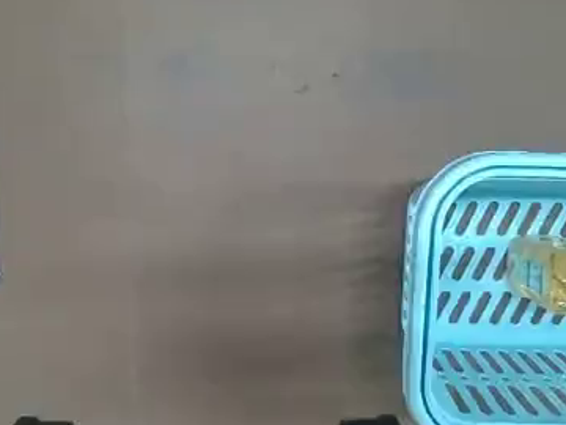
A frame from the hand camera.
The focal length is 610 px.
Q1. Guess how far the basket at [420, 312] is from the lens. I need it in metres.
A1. 0.457

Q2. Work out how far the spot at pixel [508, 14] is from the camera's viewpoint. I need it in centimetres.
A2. 61.3

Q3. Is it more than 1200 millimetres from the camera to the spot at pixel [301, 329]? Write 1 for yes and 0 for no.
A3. 0

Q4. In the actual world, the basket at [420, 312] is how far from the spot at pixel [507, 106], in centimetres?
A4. 27.4

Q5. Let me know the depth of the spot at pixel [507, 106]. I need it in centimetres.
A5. 62.4

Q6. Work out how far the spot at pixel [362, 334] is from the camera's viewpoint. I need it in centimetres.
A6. 64.5

